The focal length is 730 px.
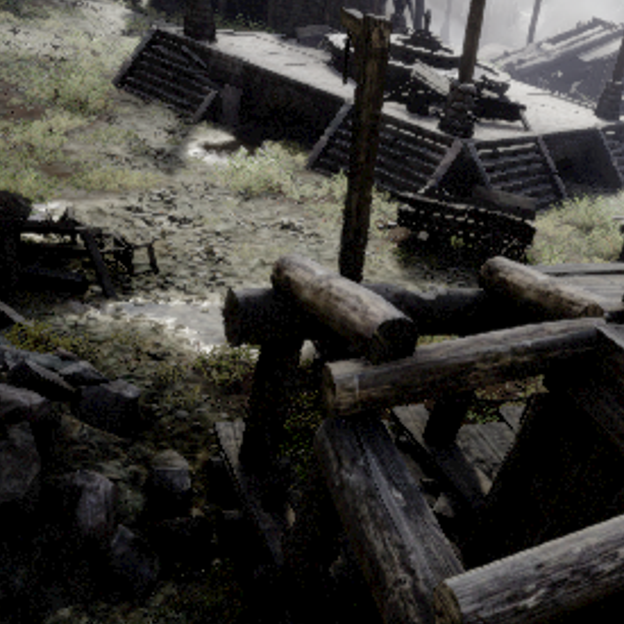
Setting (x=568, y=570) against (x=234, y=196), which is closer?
(x=568, y=570)

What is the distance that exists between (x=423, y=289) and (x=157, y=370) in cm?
596

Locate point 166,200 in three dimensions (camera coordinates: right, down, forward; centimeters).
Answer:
(-288, -215, 1742)

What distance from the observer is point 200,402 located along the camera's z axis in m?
10.5

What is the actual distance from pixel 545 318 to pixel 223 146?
52.8 ft

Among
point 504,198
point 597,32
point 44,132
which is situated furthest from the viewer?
point 597,32

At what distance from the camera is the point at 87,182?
17304 millimetres

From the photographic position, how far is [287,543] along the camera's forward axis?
250 inches

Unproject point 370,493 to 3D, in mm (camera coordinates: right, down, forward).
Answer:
(391, 1235, 4883)

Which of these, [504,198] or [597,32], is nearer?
[504,198]

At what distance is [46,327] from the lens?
37.8 feet

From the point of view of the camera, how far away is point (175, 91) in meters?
25.2

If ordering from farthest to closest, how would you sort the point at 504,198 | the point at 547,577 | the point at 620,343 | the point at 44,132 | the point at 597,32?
the point at 597,32, the point at 44,132, the point at 504,198, the point at 620,343, the point at 547,577

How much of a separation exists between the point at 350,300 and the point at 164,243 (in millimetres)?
10063

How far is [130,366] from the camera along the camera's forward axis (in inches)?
441

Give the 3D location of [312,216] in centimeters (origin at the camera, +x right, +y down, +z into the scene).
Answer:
(14, -204, 1794)

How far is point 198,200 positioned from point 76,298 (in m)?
5.54

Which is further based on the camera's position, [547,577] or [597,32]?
[597,32]

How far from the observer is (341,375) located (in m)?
5.32

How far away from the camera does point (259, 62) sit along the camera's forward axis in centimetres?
2508

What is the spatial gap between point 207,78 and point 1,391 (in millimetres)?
18356

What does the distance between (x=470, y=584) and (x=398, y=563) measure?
83 centimetres

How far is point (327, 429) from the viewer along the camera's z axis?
5.58 meters
